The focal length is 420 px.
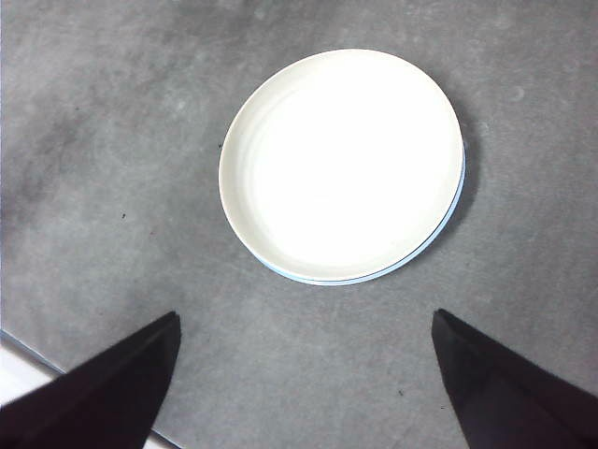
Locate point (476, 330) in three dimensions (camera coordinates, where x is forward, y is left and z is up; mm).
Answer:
(107, -43, -27)

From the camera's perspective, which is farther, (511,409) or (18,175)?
(18,175)

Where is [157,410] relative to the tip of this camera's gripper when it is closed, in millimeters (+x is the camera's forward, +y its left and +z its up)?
(-15, 39, -18)

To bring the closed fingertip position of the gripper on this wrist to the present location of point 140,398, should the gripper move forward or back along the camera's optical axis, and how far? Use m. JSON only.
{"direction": "back", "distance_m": 0.025}

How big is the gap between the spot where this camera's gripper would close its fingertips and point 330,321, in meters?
0.216

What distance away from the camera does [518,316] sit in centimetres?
29.5

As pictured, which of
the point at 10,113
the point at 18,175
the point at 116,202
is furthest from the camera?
the point at 10,113

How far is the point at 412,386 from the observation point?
11.75 inches

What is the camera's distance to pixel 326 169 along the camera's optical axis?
14.82 inches

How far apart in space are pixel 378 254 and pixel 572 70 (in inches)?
8.77

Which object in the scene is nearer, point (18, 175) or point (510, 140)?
point (510, 140)

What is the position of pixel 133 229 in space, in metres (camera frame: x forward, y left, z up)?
(0.421, 0.173, -0.006)

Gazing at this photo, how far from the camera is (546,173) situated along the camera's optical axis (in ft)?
1.067

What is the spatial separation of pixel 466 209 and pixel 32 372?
0.413 m

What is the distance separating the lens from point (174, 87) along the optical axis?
18.68 inches

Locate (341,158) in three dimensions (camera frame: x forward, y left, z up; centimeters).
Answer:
(37.7, -3.1, 5.8)

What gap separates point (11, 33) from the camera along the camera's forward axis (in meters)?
0.622

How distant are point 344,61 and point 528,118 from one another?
164 mm

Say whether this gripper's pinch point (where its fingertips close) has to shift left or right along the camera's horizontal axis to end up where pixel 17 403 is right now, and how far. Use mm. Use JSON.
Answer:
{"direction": "left", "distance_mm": 53}

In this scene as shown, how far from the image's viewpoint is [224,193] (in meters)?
0.375

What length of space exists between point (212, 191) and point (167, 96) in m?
0.141

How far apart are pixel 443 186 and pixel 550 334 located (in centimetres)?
12.6

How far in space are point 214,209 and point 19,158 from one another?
28.8 centimetres

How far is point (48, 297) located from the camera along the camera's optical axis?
16.57 inches

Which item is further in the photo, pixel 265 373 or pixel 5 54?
pixel 5 54

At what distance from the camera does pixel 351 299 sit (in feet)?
1.097

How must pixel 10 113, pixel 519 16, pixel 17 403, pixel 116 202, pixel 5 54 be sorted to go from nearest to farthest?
pixel 17 403, pixel 519 16, pixel 116 202, pixel 10 113, pixel 5 54
